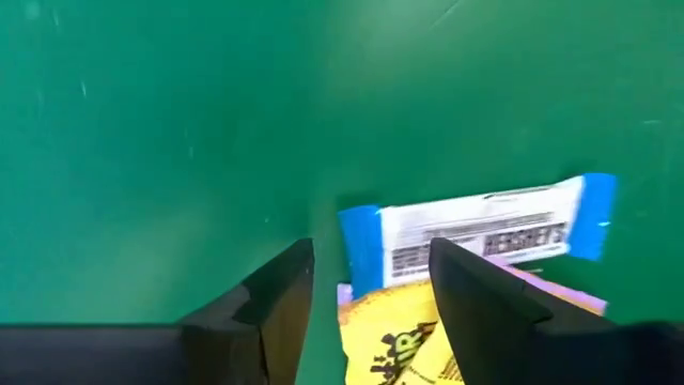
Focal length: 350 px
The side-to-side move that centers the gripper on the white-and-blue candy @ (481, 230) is 1.4in to the right.
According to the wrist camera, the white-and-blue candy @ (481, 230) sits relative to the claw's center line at 0.2in up.
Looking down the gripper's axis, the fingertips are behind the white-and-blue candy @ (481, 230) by 0.4in.
